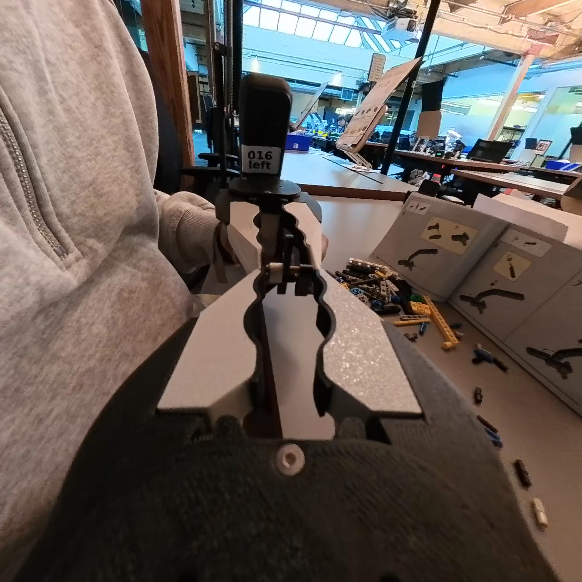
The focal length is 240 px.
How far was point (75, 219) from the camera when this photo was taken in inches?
5.70

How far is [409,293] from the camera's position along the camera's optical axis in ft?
1.198

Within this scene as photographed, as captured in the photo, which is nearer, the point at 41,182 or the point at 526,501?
the point at 41,182

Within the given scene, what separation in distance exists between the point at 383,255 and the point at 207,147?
388.1 centimetres

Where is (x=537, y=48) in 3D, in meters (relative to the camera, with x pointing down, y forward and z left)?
(-4.671, 4.700, -4.741)

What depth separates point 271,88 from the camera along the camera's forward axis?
0.198 m

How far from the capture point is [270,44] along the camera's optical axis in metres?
4.991

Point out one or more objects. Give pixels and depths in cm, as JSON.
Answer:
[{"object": "black beam", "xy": [285, 252], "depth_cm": 14.3}, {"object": "white bush", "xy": [273, 271], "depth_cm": 14.9}, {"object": "short axle", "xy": [296, 270], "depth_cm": 15.1}]

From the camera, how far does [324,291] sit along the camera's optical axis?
111 millimetres

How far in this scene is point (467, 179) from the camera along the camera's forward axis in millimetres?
2237

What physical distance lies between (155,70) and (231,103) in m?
1.181

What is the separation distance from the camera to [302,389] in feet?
0.723

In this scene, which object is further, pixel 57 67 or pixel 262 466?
pixel 57 67

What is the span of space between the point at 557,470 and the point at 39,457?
32.8 centimetres

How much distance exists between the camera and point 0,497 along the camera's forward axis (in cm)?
9.7

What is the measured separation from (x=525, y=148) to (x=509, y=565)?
292.99 inches

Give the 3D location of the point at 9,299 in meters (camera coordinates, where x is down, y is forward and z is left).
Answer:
(0.003, 0.094, 0.108)

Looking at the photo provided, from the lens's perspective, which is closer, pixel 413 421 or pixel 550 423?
pixel 413 421
